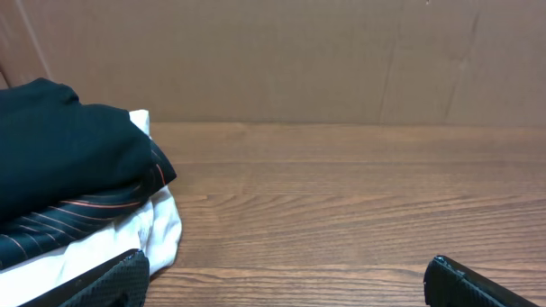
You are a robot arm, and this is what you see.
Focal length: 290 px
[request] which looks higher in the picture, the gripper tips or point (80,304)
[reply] In the picture, the gripper tips appear higher than point (80,304).
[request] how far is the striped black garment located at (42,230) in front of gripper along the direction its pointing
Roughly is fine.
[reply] The striped black garment located at (42,230): 10 cm.
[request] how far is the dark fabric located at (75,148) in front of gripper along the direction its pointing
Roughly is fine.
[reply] The dark fabric located at (75,148): 15 cm.
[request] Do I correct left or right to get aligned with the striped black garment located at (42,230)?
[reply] Left, as far as I can tell.
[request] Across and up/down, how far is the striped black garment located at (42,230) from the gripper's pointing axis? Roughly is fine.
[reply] The gripper should go 19 cm to the left and 7 cm down.
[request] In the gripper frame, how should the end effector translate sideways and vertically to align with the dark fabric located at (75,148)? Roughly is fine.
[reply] Aligning the claw with the dark fabric located at (75,148) in the gripper's frame takes 18 cm to the left and 2 cm down.
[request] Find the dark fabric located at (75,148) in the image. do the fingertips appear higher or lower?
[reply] The fingertips are lower in the image.
